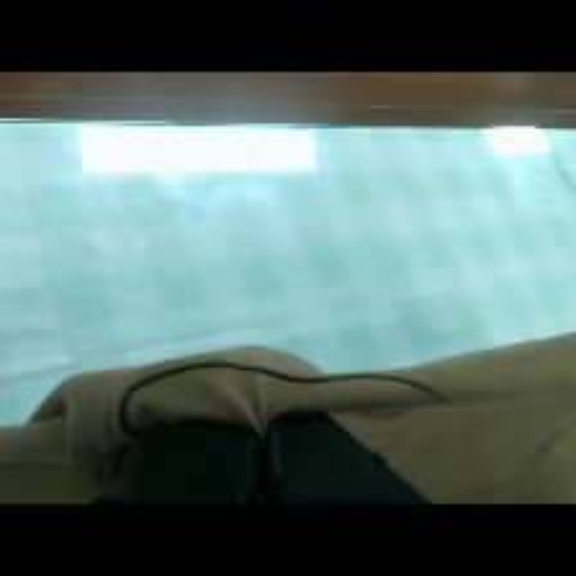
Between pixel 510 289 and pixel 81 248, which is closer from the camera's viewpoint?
pixel 81 248

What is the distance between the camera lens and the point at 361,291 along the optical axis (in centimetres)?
58.1

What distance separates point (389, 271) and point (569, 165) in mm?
424

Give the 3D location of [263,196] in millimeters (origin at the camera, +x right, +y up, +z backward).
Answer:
(-5, 94, -574)

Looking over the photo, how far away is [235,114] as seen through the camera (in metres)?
0.596

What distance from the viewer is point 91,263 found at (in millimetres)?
466

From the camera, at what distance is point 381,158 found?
0.677 meters

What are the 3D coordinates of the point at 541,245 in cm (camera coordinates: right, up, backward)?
(33.2, 6.4, -75.3)

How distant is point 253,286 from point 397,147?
28.2 centimetres

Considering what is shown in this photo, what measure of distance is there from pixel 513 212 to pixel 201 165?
40.9 cm

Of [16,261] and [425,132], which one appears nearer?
[16,261]

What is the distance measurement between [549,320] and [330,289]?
29.5 cm

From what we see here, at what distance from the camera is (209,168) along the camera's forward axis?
55.8 cm

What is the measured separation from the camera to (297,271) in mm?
555

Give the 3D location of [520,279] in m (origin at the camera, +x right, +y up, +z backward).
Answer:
(0.288, 0.022, -0.705)

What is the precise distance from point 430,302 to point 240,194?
0.220 m

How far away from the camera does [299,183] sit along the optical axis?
1.976 ft

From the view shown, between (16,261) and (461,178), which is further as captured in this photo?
(461,178)

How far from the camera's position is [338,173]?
2.078 ft

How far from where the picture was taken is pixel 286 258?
0.556m
